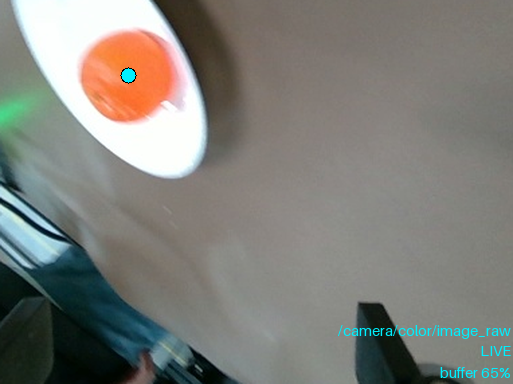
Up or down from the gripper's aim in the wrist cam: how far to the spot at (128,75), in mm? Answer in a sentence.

Viewed through the wrist-mounted camera, the spot at (128,75) is displaced vertically from the gripper's boresight by 69 mm up.

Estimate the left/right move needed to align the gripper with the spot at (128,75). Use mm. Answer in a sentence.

Lining my fingers up with the spot at (128,75) takes a sideways move of 70 mm to the left.

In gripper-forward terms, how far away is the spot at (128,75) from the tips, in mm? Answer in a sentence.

The spot at (128,75) lies ahead of the gripper tips, along the gripper axis, by 226 mm.

